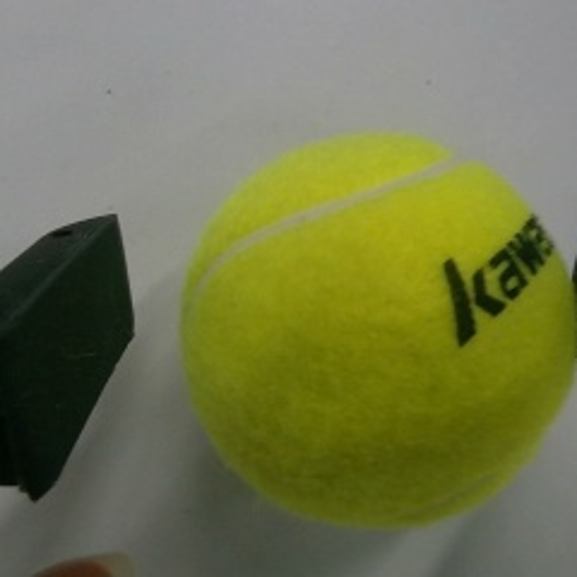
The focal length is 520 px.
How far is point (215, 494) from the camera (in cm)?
11.1
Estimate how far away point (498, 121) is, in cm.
15.0
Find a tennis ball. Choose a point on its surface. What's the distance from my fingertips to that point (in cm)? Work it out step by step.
Where the fingertips would meet: at (338, 266), depth ≈ 10.8 cm
Tennis ball: at (381, 306), depth ≈ 6.2 cm
Ahead = object depth - fingertip depth = 6.2 - 10.8 = -4.6 cm
Right of the fingertips ≈ 0.3 cm
Down from the fingertips ≈ 0.7 cm
Straight-line distance = sqrt(ahead^2 + right^2 + down^2) = sqrt((-4.6)^2 + 0.3^2 + 0.7^2) = 4.7 cm
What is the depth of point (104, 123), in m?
0.127
